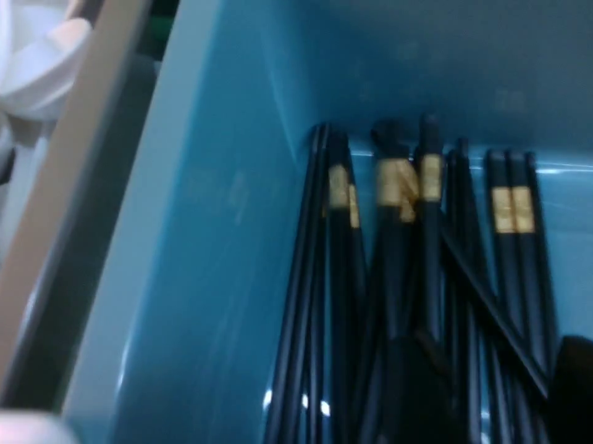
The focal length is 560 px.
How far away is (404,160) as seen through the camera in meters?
0.24

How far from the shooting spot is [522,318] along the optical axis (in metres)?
0.22

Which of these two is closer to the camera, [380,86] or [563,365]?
[563,365]

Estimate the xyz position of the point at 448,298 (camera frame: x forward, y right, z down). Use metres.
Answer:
(0.219, 0.059, 0.030)

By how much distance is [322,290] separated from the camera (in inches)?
8.82

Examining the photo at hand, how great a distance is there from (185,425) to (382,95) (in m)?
0.15

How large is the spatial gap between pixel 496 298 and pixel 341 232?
0.209 ft

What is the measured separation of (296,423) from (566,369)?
0.373 ft

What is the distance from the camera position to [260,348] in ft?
0.66

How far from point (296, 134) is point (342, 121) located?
0.91 inches

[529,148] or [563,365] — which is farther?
[529,148]

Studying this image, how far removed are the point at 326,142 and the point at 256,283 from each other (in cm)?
8.0

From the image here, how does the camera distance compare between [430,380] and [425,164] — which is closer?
[430,380]

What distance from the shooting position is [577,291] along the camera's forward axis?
22.0 cm

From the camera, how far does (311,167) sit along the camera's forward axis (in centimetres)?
23.9

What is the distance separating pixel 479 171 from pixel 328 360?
10.5 cm

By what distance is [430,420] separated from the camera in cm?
9.0

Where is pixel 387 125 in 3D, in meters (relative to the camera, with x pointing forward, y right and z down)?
(0.242, 0.039, -0.041)

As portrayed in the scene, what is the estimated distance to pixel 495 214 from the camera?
23.3 cm

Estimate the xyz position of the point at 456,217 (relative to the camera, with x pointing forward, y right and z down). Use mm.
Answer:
(233, 65, -2)

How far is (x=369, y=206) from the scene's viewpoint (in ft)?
0.79
